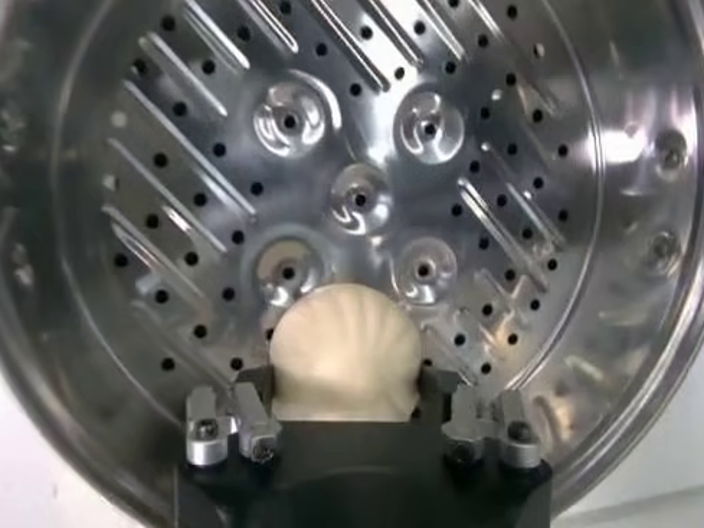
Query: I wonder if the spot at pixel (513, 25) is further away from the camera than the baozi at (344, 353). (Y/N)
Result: Y
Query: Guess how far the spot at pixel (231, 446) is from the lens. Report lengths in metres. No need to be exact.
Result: 0.15
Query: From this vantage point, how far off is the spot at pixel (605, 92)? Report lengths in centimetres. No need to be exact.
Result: 24
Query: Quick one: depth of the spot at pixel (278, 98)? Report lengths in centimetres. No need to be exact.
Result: 22
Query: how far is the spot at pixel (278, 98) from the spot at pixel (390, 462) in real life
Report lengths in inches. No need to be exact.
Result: 6
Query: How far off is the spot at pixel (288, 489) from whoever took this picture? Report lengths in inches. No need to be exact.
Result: 5
